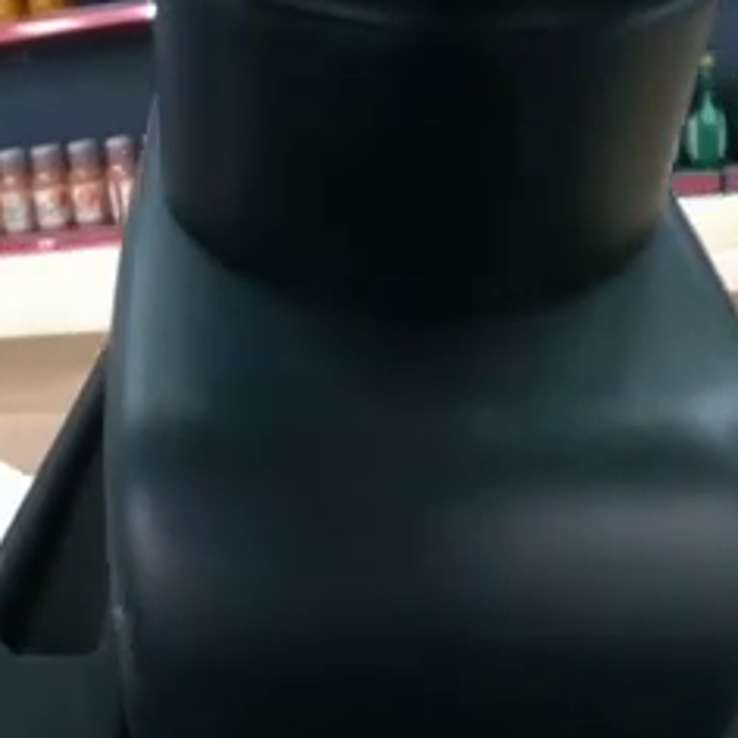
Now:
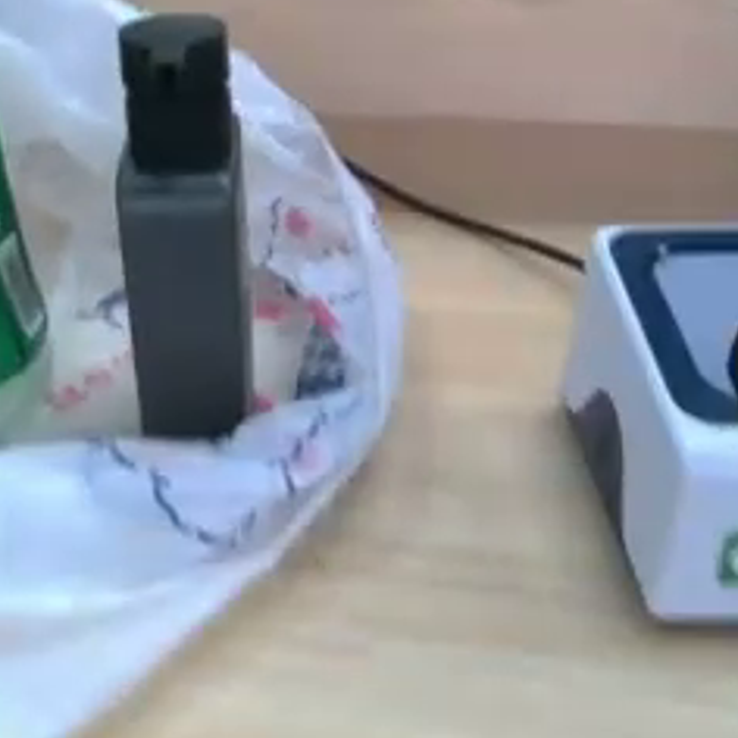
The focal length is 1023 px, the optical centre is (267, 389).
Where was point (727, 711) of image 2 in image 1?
out of view
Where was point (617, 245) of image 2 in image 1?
hidden
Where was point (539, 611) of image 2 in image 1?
out of view
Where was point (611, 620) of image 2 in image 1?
out of view
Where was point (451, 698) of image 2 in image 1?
out of view
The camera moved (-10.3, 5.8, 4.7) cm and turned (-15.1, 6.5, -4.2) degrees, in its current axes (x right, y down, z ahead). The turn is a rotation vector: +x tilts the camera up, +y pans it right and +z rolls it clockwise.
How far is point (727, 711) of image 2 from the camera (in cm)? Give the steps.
Match in image 1: out of view, so can't triangulate
Estimated depth ≈ 28.0 cm
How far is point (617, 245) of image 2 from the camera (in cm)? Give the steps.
Match in image 1: hidden, so can't triangulate
Estimated depth ≈ 34.5 cm
